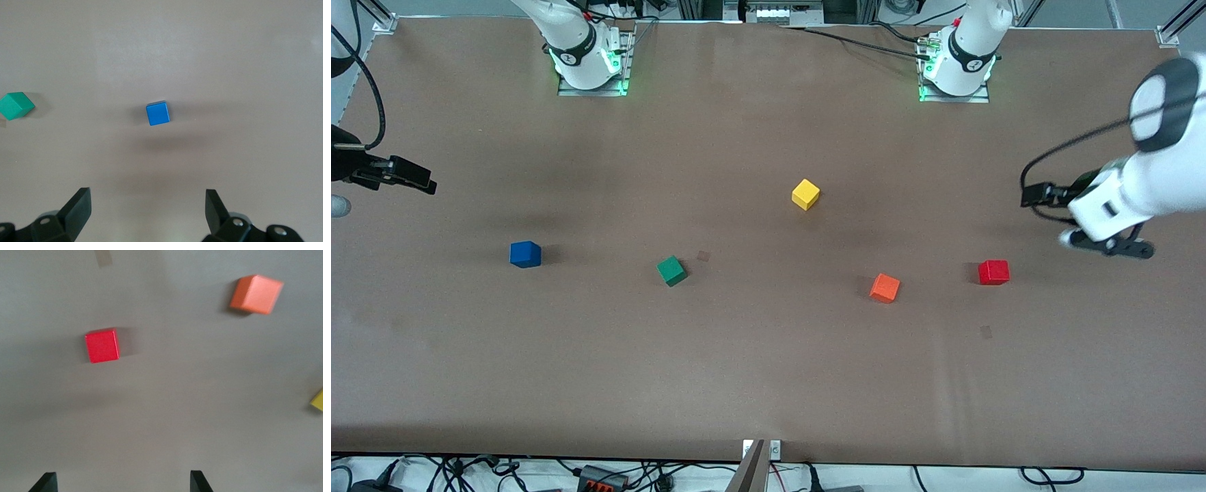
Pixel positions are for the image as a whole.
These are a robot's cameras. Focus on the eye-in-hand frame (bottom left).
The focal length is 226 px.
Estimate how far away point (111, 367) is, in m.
0.432
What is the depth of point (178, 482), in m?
0.551
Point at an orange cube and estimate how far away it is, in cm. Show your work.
Location: (256, 293)
Endpoints: (234, 288), (275, 300)
Span in pixels = √((275 − 234)² + (300 − 288)²) = 43 px
Real span ≈ 6.9 cm
Distance = focal length × real span / span in pixels = 226 × 6.9 / 43 = 36.3 cm
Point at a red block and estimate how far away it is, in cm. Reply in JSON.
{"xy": [102, 345], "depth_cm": 37.0}
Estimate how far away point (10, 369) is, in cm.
42.1
